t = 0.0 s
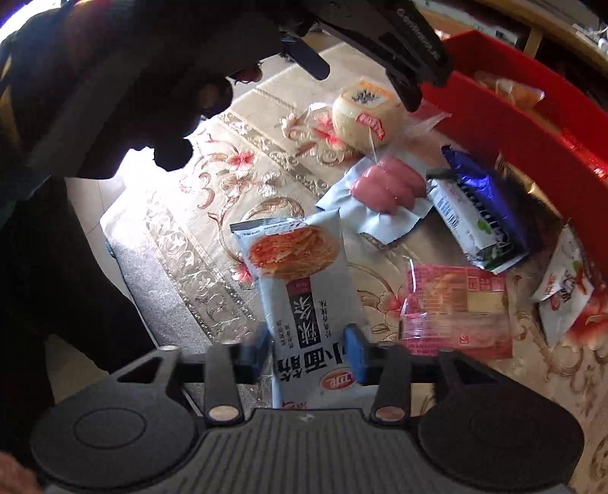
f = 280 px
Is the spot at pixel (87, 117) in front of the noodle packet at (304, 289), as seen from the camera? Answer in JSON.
{"estimate": true}
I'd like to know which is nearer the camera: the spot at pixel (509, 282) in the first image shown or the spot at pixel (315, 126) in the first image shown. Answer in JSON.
{"estimate": "spot at pixel (509, 282) in the first image shown"}
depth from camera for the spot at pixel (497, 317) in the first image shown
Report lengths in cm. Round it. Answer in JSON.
{"estimate_cm": 15}
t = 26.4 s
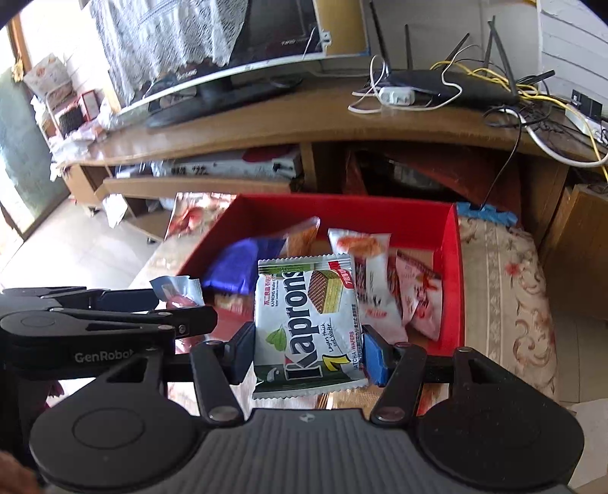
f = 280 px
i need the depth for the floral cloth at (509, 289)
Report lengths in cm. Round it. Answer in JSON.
{"estimate_cm": 26}
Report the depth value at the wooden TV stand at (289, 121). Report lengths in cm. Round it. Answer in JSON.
{"estimate_cm": 39}
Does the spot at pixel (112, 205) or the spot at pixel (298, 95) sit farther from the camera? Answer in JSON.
{"estimate": "spot at pixel (112, 205)"}
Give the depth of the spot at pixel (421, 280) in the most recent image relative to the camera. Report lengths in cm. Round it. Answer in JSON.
{"estimate_cm": 28}
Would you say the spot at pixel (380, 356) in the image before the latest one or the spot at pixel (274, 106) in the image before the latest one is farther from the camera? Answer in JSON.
{"estimate": "spot at pixel (274, 106) in the image before the latest one"}
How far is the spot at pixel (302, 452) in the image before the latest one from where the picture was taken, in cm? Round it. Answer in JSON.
{"estimate_cm": 5}
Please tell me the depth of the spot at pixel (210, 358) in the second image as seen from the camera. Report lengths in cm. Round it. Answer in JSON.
{"estimate_cm": 8}
